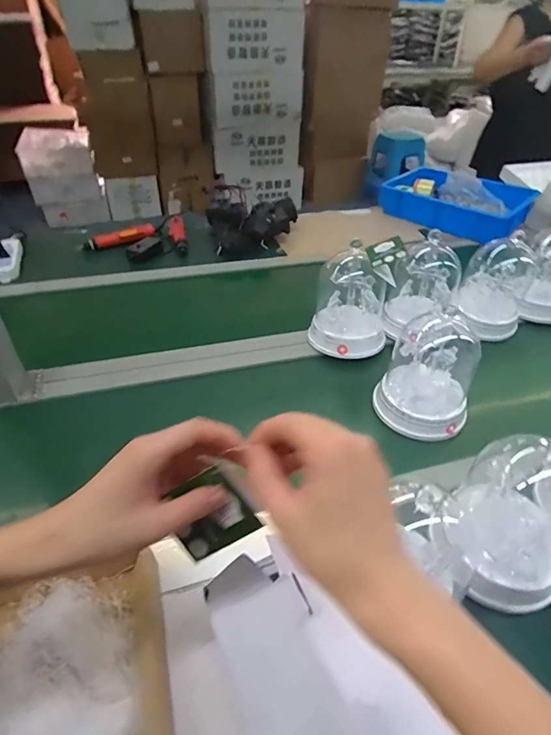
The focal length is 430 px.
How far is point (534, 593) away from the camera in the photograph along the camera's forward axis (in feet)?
1.594

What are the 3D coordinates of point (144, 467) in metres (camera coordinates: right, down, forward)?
(-0.091, 0.069, 0.301)

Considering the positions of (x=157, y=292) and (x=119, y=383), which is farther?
(x=157, y=292)

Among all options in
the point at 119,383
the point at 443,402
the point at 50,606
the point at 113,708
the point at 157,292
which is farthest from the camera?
the point at 157,292

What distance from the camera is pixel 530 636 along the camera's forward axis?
1.686ft

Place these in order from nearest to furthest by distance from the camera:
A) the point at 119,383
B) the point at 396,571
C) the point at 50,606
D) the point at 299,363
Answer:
the point at 396,571 < the point at 50,606 < the point at 119,383 < the point at 299,363

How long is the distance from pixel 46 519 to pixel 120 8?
281.1 centimetres

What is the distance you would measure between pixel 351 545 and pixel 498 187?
1459mm

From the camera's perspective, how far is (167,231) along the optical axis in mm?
1255

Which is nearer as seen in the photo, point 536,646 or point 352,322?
point 536,646

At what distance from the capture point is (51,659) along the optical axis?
1.393ft

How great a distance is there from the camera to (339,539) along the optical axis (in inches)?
9.48

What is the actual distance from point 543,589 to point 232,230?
3.329 feet

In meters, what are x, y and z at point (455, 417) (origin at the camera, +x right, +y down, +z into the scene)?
(0.292, 0.082, 0.703)

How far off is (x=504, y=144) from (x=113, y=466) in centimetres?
213.4

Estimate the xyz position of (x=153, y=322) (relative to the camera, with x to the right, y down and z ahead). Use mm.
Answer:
(-342, -125, 1215)

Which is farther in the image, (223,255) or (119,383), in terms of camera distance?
(223,255)

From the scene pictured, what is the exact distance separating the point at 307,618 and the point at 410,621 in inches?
7.74

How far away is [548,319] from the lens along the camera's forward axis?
0.938 metres

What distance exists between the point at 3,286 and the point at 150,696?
921 millimetres

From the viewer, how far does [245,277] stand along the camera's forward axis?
3.879 ft

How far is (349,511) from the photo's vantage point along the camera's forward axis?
243mm

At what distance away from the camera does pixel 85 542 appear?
11.22 inches
